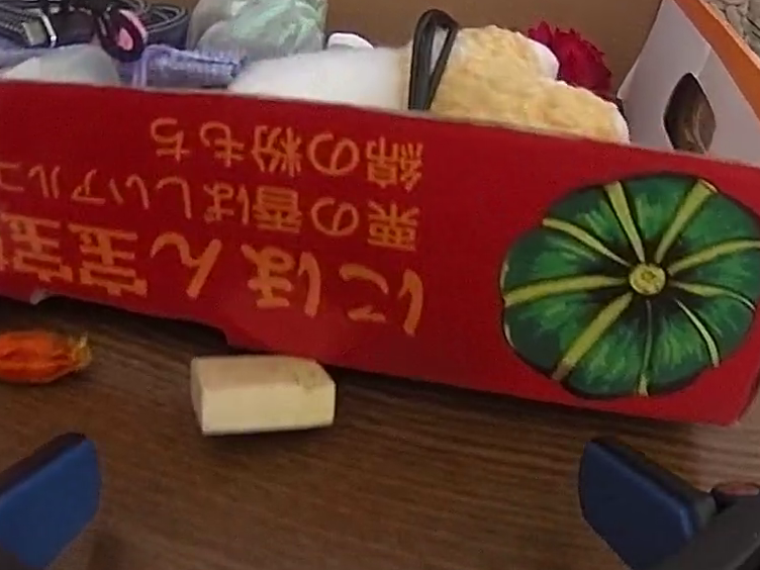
> If this photo were cropped to just its left half, would most of the small beige eraser block at pixel column 242, row 393 survive the crop?
A: yes B: no
A: yes
> If the robot kept only the left half of the image, would the small beige eraser block at pixel column 242, row 393 still be visible?
A: no B: yes
B: yes
